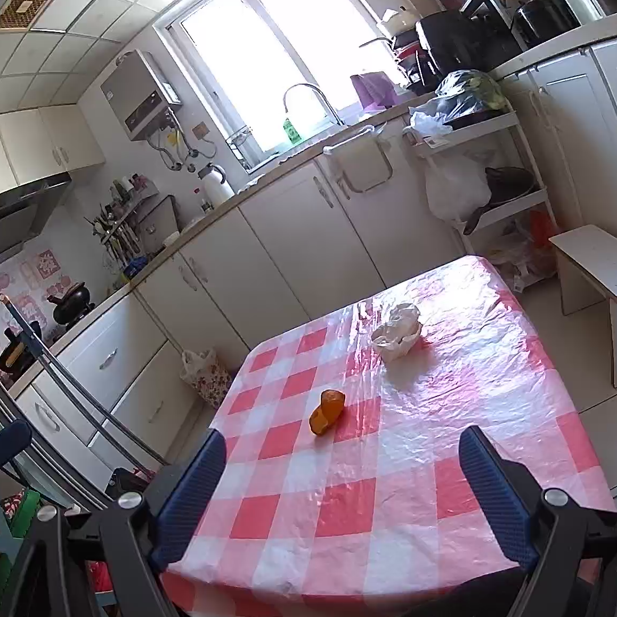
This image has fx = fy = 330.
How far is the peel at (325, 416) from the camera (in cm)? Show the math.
Physical size ≈ 5.7 cm
Edge pixels: (316, 435), (338, 391)
Size in the image = √((338 − 316)² + (435 − 391)²) = 49 px
Depth = focal length × physical size / size in the image = 330 × 5.7 / 49 = 38.4 cm
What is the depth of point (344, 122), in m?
1.332
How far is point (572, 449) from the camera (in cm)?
19.0
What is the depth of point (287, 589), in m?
0.212
